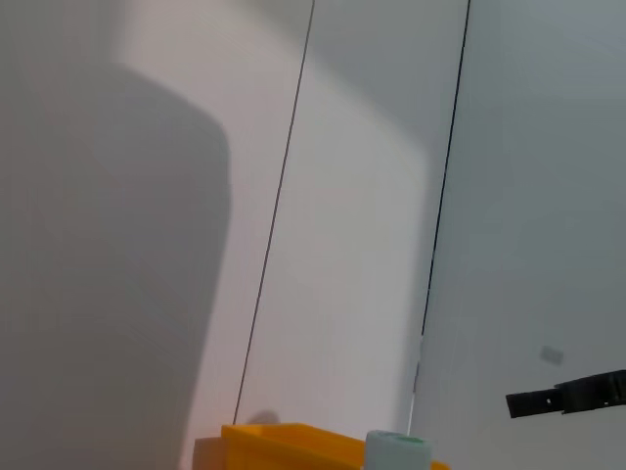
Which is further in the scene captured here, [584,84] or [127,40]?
[584,84]

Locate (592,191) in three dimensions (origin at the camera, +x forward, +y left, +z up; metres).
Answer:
(0.910, -0.433, 0.070)

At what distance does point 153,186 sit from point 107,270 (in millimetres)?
90

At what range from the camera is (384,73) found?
886mm

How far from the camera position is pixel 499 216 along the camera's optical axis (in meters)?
0.98

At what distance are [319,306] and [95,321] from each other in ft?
1.06

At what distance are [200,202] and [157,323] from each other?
12.8 cm

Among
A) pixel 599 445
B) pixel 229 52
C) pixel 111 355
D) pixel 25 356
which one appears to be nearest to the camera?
pixel 25 356

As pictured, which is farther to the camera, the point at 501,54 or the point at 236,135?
the point at 501,54

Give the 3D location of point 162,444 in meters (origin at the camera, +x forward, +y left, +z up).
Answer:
(0.581, 0.138, -0.200)

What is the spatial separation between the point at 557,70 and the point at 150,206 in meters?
0.75

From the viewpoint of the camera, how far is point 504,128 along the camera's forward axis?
101.5 centimetres

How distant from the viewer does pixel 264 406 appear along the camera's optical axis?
0.69m

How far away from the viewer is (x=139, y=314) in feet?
1.81

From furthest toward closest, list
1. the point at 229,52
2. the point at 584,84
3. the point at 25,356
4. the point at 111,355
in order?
the point at 584,84, the point at 229,52, the point at 111,355, the point at 25,356

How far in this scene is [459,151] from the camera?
1.05 metres

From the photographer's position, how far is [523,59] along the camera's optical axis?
1.03 metres

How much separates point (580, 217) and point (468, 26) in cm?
42.3

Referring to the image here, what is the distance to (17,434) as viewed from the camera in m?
0.47

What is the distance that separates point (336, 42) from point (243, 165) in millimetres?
248

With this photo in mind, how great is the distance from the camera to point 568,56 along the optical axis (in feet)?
3.23

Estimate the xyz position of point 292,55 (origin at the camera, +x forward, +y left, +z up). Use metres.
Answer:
(0.718, 0.016, 0.219)
